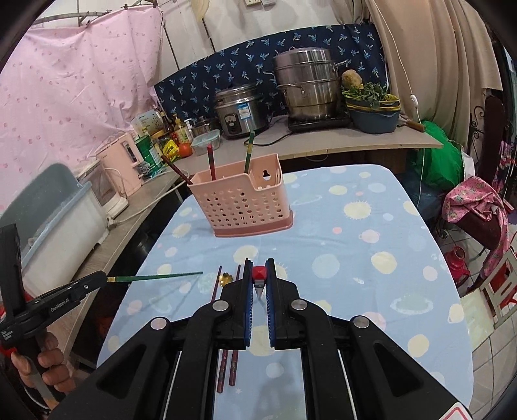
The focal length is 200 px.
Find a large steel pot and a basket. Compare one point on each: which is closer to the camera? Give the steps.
Large steel pot: at (306, 73), depth ~ 62.7 cm
Basket: at (239, 203), depth ~ 39.0 cm
Depths: 39.0 < 62.7
Answer: basket
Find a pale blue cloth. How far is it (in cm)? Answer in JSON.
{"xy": [356, 220], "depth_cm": 37.6}
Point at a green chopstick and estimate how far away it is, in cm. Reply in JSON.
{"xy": [250, 143], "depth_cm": 30.6}
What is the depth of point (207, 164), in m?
0.79
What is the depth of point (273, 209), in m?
0.40
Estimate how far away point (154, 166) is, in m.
0.86
